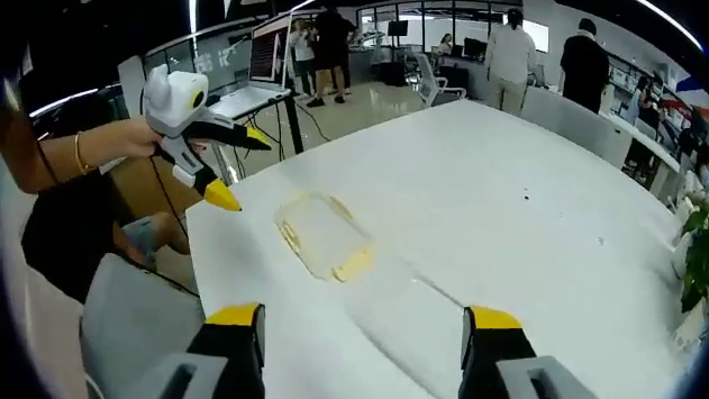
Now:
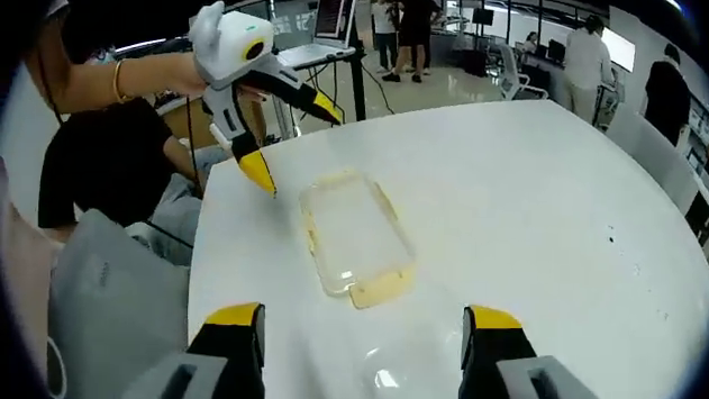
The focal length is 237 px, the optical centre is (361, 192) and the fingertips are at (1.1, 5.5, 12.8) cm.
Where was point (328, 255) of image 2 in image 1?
[310, 252]
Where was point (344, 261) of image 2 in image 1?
[322, 253]
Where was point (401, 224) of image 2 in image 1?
[360, 222]
